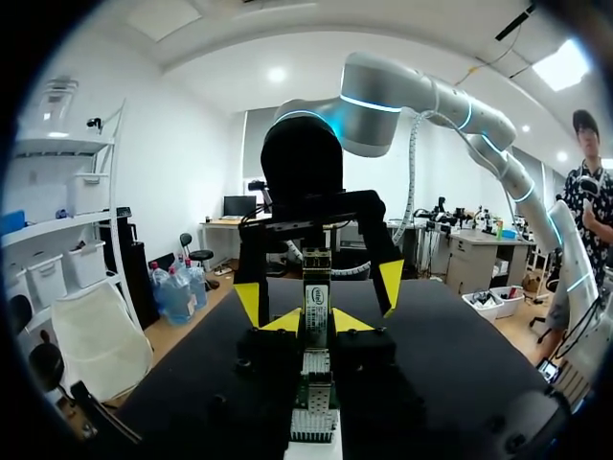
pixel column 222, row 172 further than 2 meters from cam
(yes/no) yes
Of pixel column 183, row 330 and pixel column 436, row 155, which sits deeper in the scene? pixel column 436, row 155
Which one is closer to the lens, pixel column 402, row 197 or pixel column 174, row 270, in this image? pixel column 174, row 270
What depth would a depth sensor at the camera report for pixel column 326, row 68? approx. 1.75 meters
